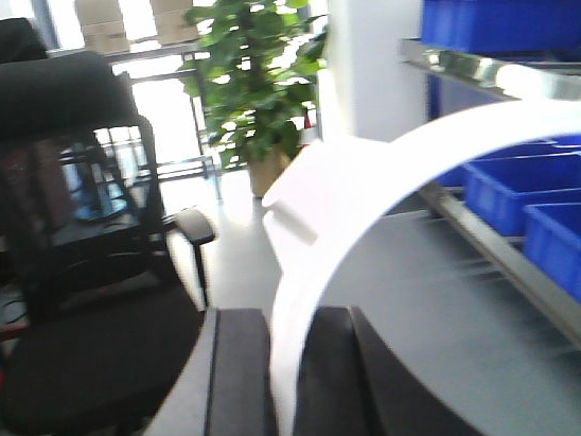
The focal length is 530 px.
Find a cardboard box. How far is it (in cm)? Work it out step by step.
Location: (174, 30)
Endpoints: (174, 11), (178, 41)
Size in pixels = sqrt((178 - 174)**2 + (41 - 11)**2) = 30 px
Physical size ~ 14.5 cm
Depth = focal length * physical size / size in pixels = 530 * 14.5 / 30 = 256.2 cm
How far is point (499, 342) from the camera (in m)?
1.672
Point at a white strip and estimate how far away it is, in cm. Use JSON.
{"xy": [301, 223], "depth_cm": 13.5}
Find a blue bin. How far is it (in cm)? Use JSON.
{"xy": [462, 23], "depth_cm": 164.8}
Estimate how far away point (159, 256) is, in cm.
158.3
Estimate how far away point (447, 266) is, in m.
2.094
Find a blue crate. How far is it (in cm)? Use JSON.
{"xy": [573, 241], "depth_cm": 125.2}
